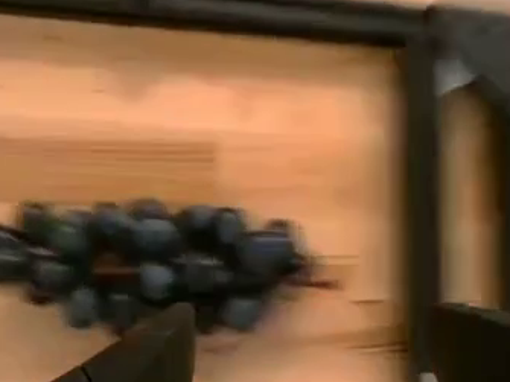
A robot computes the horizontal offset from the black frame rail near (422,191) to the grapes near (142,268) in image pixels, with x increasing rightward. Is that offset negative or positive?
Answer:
negative
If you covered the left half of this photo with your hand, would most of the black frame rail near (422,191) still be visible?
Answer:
yes
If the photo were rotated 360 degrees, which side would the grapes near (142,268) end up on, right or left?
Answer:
left
